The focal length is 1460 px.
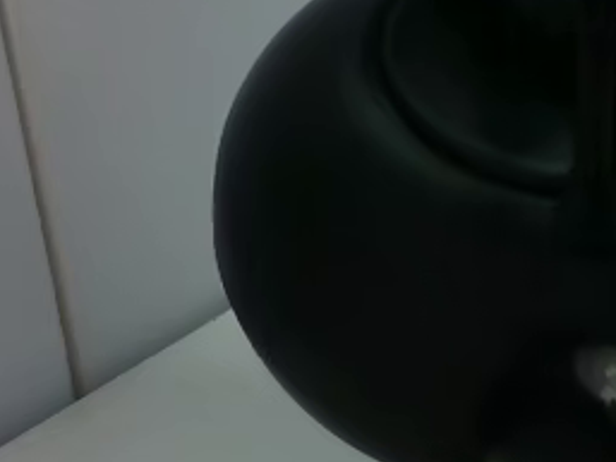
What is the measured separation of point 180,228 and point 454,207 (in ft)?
1.086

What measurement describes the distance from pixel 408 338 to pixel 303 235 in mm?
28

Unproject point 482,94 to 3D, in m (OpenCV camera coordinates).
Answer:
(0.032, -0.025, 0.270)

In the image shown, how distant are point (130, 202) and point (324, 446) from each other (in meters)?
0.137

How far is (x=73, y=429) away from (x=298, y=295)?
0.261 m

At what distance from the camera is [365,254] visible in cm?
26.2

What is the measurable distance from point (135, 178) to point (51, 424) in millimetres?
100

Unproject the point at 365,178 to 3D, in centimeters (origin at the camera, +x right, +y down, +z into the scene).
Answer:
(1.0, -1.0, 26.5)

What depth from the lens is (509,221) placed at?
25.7cm

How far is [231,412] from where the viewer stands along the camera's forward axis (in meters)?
0.507

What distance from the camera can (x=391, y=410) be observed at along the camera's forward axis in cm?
26.5

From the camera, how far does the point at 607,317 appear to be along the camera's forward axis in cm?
25.3

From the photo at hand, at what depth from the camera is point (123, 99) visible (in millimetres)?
548

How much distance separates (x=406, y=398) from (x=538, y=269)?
3.4cm

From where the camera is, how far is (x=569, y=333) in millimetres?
252

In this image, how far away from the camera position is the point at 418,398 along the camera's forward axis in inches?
10.28

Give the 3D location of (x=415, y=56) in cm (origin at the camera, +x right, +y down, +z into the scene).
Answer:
(2.0, -3.3, 27.5)

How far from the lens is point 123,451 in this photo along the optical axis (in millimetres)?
491
